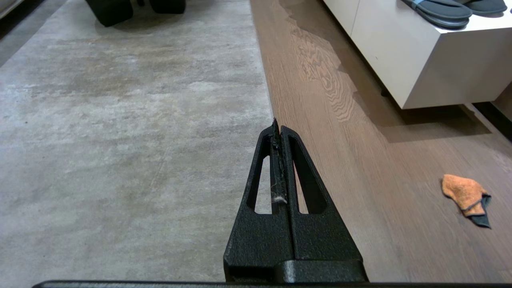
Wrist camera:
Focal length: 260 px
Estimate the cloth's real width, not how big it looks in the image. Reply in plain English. Around 10.1 cm across.
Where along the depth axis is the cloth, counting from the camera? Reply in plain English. Looks like 81.9 cm.
